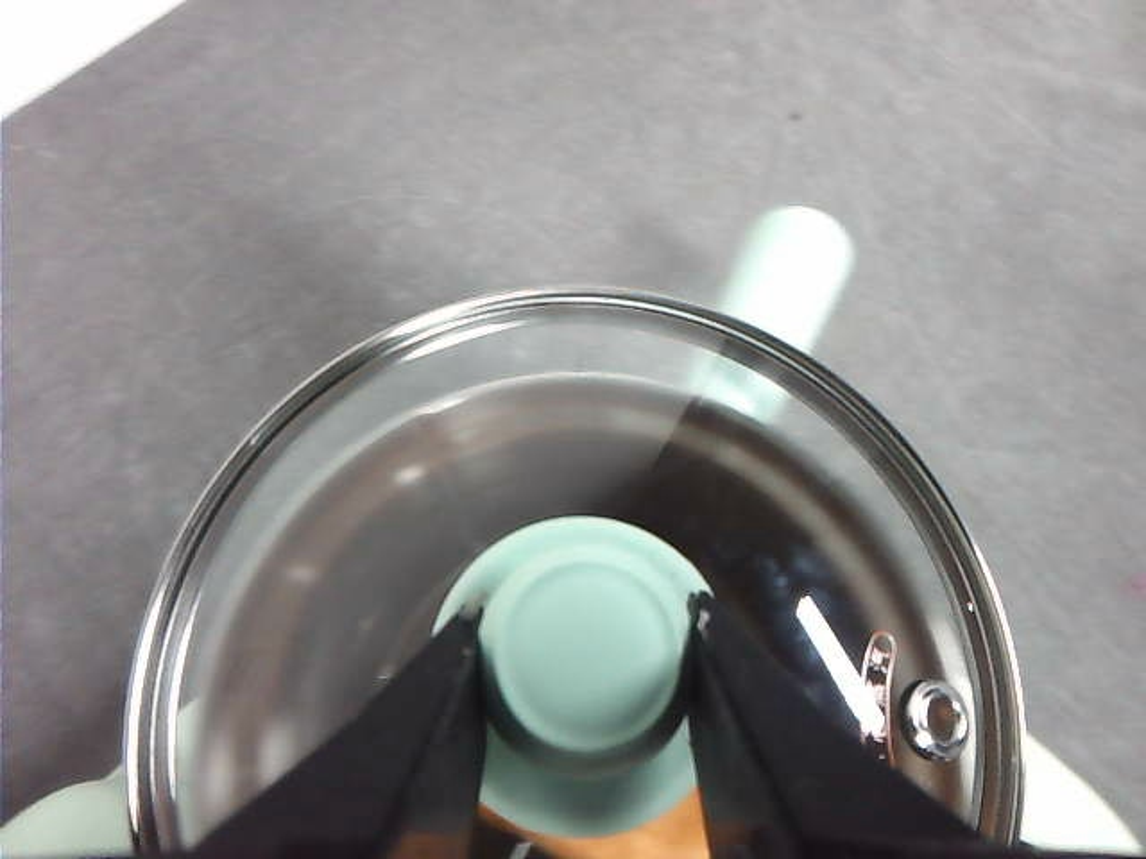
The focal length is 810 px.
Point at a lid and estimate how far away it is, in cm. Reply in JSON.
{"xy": [566, 460], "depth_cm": 18.2}
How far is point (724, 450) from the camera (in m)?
0.180
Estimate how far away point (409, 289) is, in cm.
37.1
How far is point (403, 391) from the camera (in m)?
0.174
